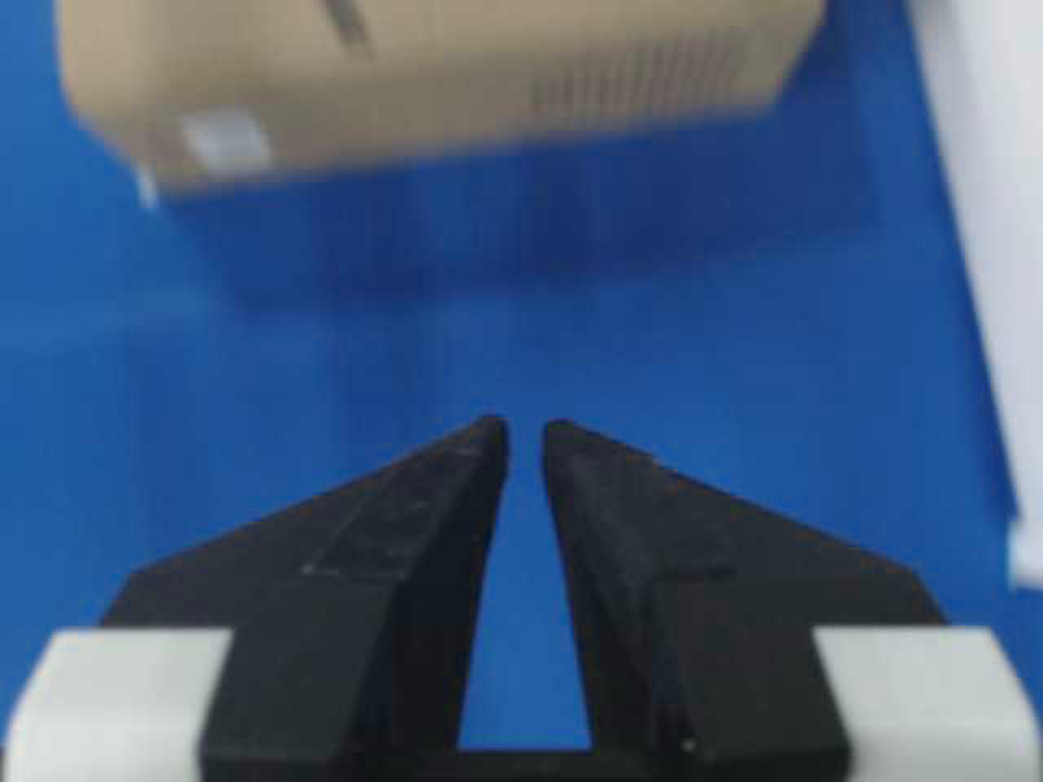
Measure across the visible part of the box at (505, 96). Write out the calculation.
Actual span ≈ 20.9 cm
Edges: (67, 96), (773, 96)
Apparent span = 773 - 67 = 706 px
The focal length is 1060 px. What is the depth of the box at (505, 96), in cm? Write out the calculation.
Distance from the camera = focal length * actual span / apparent span = 1060 * 20.9 / 706 = 31.4 cm
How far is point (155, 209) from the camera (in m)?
0.345
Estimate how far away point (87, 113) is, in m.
0.285
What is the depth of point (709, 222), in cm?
34.1
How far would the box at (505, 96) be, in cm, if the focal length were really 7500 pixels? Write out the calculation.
Distance from the camera = focal length * actual span / apparent span = 7500 * 20.9 / 706 = 222.0 cm
